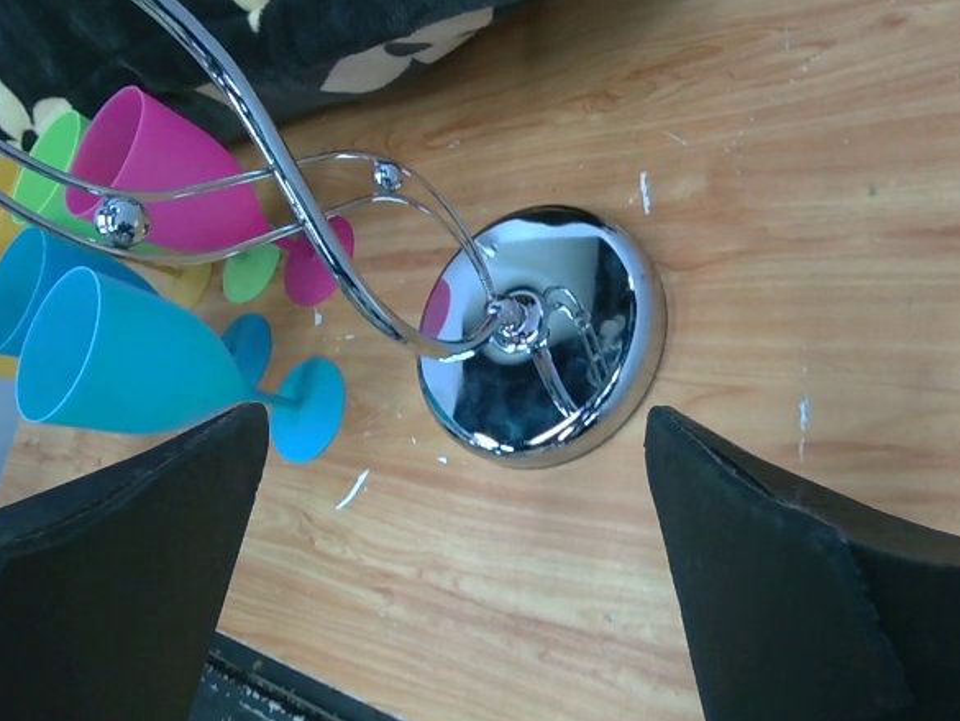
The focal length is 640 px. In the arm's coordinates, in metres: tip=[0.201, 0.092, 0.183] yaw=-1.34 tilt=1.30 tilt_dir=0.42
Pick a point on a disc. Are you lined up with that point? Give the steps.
Disc: pixel (542, 394)
Where the gripper would land if lowered straight down: (685, 502)
Gap right in the image ≈ -0.060 m
Gap up in the image ≈ 0.055 m
Image right, in the arm's axes = (cos(yaw), sin(yaw)) = (cos(-1.34), sin(-1.34)) = (0.229, -0.973)
Image up, in the arm's axes = (-sin(yaw), cos(yaw)) = (0.973, 0.229)
Move = gap right * image right + gap up * image up = -0.060 * (0.229, -0.973) + 0.055 * (0.973, 0.229) = (0.040, 0.071) m
Target = tip + move = (0.201, 0.092) + (0.040, 0.071) = (0.241, 0.163) m
Length of the move = sqrt(0.040^2 + 0.071^2) = 0.081 m
Lined up (within 0.02 m)? 0.081 >= 0.02, so no
